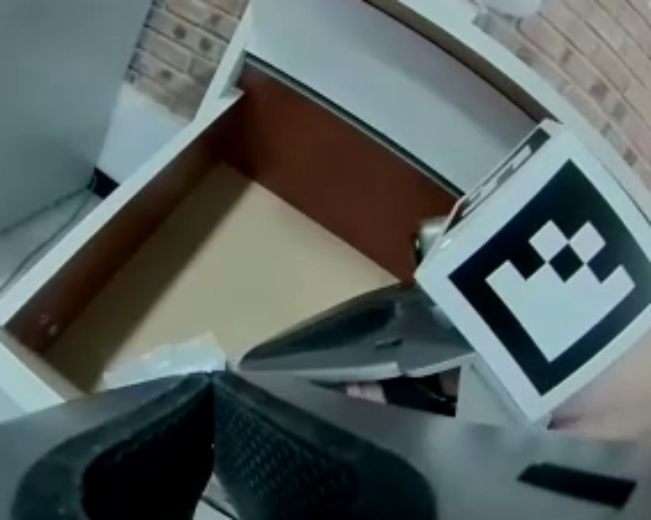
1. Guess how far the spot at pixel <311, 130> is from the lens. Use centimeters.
30.6 cm or so.
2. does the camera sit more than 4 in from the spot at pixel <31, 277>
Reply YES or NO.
YES
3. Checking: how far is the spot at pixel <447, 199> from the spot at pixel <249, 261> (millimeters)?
About 187 mm, straight-line.
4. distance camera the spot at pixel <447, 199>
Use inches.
I'd estimate 12.4 in.
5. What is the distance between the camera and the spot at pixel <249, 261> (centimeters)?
I'd say 32.8 cm.
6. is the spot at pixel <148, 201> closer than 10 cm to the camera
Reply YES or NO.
NO
